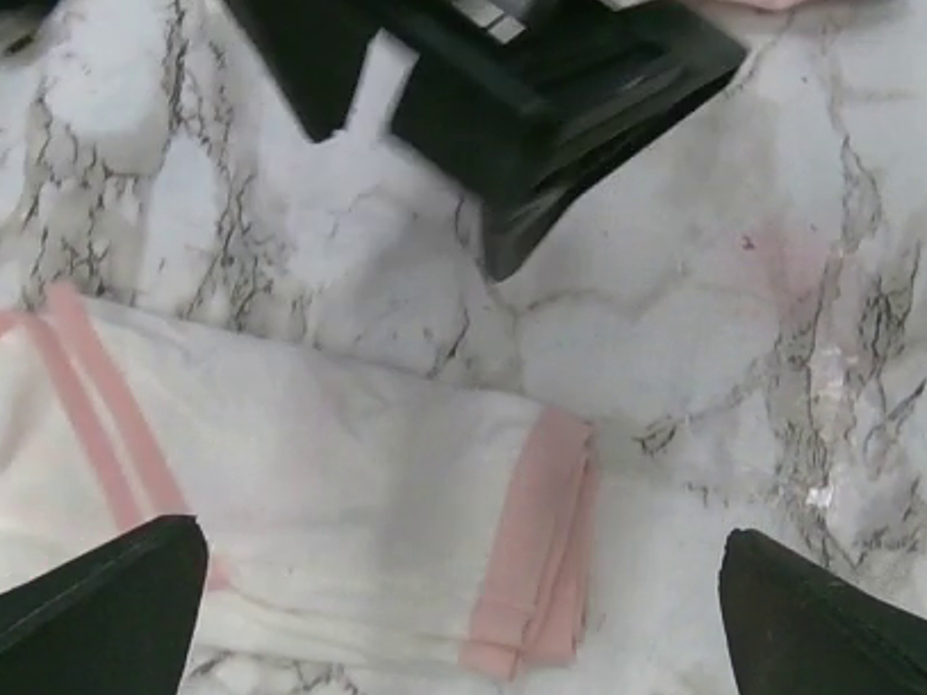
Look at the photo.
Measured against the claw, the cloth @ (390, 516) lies left.
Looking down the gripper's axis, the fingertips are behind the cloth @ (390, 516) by 0.08 m.
